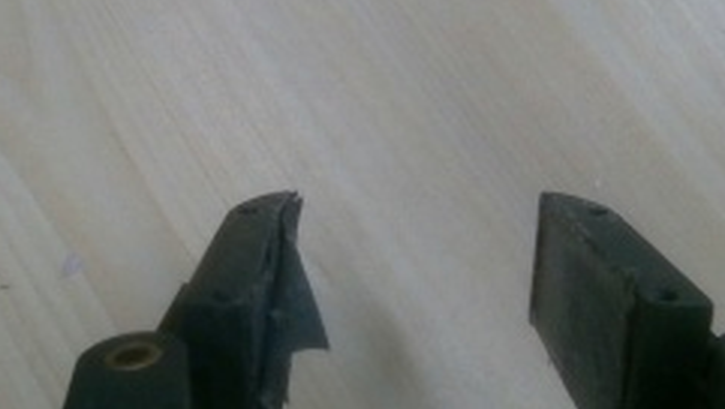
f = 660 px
> Is the distance from the camera to point column 88, row 61 smaller than the distance from the camera to point column 612, row 7? Write 1 for yes and 0 for no.
1
> how far away is point column 332, row 395 from the camera in this shot
14.0cm
> Distance of point column 491, row 193 from the lens?
16.0cm
> camera to point column 401, row 392 distance pls
14.3cm
